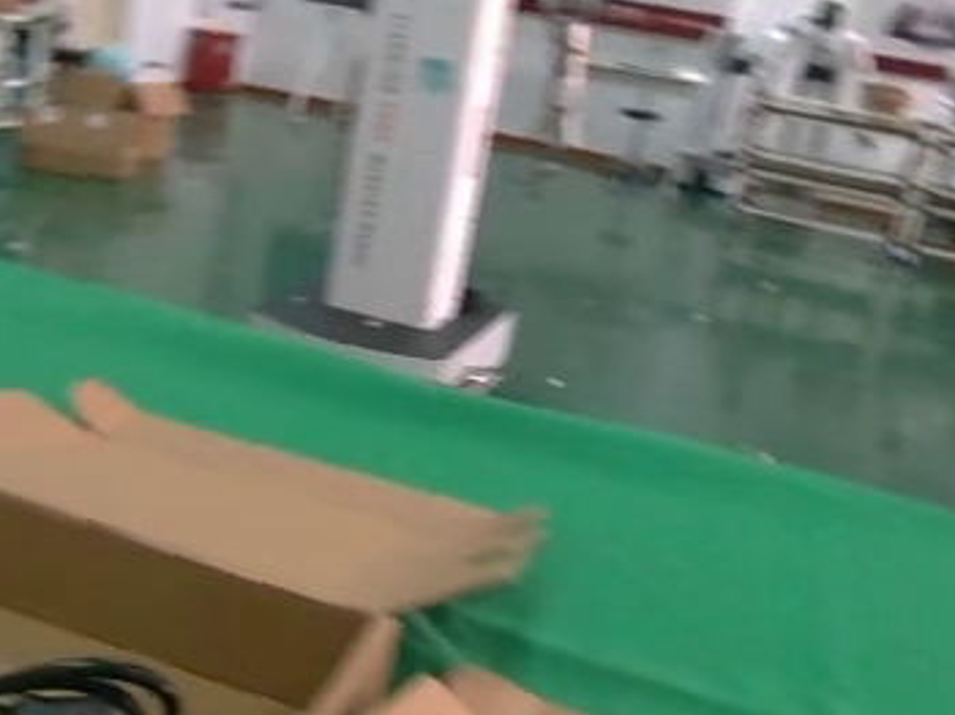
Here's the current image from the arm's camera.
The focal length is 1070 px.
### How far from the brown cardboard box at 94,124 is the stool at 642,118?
308.3 centimetres

